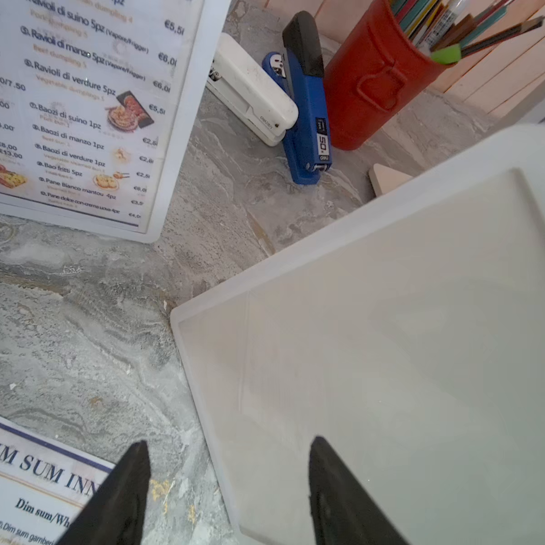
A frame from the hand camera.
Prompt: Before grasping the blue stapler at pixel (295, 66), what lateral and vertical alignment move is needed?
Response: Right: 67 millimeters, up: 127 millimeters.

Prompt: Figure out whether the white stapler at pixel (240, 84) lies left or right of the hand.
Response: Right.

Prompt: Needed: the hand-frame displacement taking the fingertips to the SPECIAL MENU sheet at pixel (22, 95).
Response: Left: 102 millimeters, up: 96 millimeters, forward: 111 millimeters.

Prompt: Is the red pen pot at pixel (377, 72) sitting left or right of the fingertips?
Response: Right.

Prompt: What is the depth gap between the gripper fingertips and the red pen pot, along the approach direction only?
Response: Approximately 265 millimeters.

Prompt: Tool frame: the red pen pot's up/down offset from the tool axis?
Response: Up: 119 millimeters.

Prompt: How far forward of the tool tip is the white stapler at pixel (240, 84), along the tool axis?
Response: Approximately 271 millimeters.

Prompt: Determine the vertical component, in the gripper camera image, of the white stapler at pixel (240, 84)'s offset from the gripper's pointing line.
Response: Up: 111 millimeters.

